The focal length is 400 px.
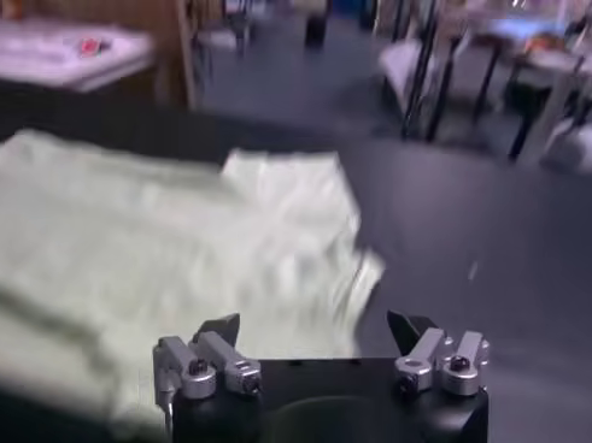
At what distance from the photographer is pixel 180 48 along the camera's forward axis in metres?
1.249

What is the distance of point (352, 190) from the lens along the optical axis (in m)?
0.597

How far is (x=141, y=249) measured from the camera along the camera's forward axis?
43.3 cm

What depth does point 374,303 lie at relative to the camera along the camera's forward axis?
0.401 meters

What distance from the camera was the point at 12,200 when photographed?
49.2cm

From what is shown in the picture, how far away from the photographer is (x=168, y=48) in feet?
4.152

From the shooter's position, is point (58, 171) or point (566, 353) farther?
point (58, 171)

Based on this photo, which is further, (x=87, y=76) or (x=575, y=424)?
(x=87, y=76)

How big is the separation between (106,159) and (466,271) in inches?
20.84

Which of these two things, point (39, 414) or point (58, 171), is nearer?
point (39, 414)

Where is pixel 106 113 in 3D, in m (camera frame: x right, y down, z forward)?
(-0.373, -0.212, 0.782)

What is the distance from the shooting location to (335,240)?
47.8 cm

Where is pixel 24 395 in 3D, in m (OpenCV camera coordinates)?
(-0.202, 0.129, 0.290)

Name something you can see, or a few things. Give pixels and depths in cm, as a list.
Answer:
- shirt (125, 253): 42.7 cm

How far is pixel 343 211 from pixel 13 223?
398mm

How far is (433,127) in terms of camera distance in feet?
7.323

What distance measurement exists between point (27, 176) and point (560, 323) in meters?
0.671

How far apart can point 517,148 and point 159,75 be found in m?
1.936
